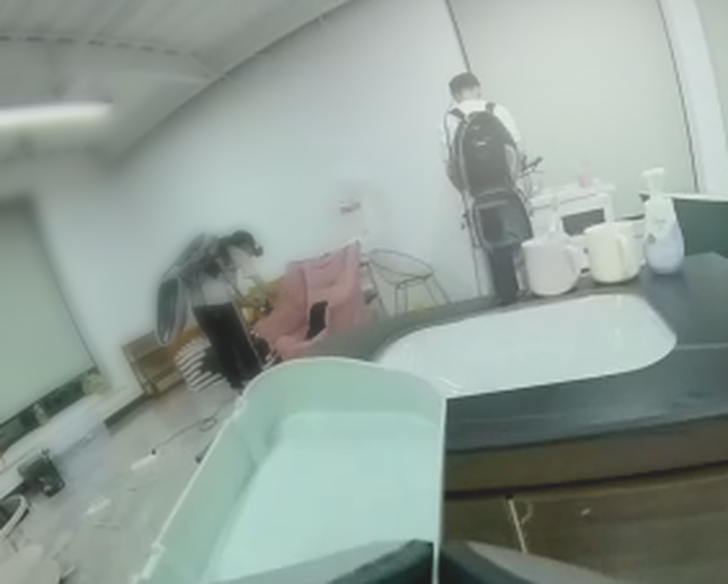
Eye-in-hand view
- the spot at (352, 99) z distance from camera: 318 cm
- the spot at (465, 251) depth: 313 cm
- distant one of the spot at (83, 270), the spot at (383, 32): the spot at (83, 270)
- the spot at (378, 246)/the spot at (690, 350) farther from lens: the spot at (378, 246)
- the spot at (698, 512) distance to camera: 25 cm
